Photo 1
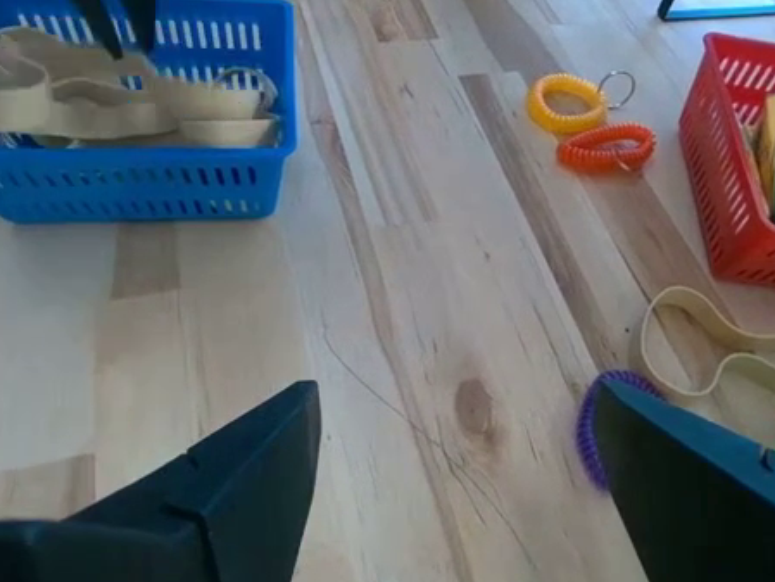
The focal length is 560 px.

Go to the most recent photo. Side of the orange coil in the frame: right.
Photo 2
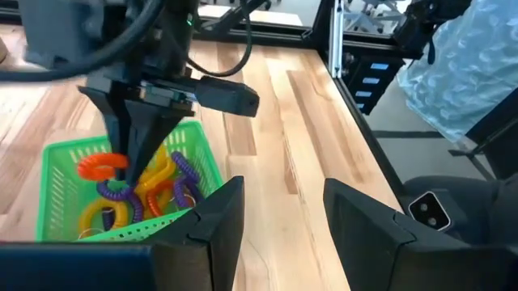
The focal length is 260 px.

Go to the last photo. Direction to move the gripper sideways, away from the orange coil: right.
